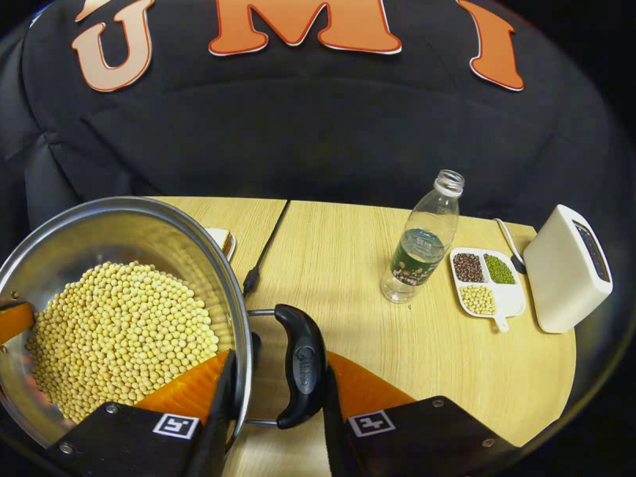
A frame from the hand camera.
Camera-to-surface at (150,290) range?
18.0 centimetres.

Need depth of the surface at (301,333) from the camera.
12.2 centimetres.

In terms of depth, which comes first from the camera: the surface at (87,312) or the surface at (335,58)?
The surface at (87,312).

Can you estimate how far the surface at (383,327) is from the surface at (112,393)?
32.7 centimetres.

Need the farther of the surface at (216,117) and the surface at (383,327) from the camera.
The surface at (216,117).

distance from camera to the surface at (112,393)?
11.0 centimetres.

